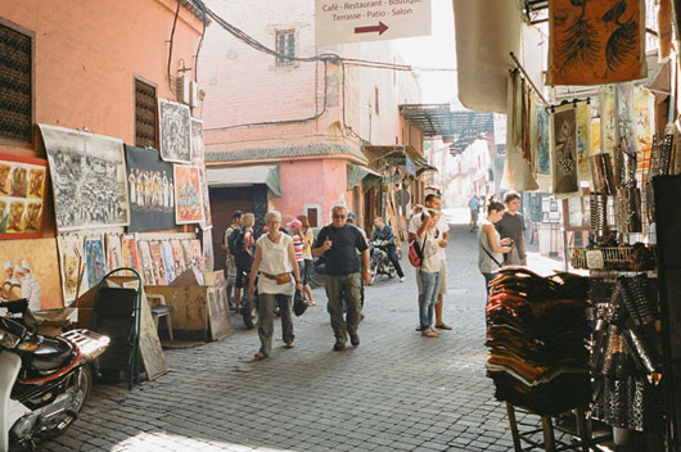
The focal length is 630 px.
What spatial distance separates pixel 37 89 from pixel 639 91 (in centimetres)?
927

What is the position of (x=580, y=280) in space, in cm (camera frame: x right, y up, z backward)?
(163, -37, -452)

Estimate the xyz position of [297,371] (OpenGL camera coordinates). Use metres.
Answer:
(-0.53, -1.73, -7.53)

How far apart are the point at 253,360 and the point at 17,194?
3.56 m

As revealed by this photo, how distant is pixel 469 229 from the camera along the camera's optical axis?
41.9 m

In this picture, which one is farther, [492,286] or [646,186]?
[646,186]

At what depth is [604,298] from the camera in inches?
198

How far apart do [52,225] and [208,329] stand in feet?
9.44

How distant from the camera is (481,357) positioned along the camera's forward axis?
836cm

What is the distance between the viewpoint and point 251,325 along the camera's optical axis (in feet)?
35.0

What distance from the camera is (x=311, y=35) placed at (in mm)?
20193

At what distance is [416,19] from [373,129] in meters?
16.1

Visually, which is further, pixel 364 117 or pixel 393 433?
pixel 364 117

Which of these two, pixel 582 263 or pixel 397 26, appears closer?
pixel 582 263

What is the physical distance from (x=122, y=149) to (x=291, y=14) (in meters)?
12.5

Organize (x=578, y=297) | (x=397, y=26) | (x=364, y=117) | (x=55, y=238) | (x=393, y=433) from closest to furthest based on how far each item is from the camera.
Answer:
1. (x=578, y=297)
2. (x=393, y=433)
3. (x=55, y=238)
4. (x=397, y=26)
5. (x=364, y=117)

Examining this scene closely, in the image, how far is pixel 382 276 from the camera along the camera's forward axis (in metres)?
18.1

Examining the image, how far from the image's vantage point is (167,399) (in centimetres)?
640

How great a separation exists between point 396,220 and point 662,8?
23.0 meters

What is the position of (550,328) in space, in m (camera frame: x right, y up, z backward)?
(1.41, -0.69, -4.45)

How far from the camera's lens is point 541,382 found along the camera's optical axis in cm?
436

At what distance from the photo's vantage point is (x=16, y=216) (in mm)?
6911

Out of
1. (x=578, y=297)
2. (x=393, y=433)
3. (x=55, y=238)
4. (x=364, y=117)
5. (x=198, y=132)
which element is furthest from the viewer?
(x=364, y=117)
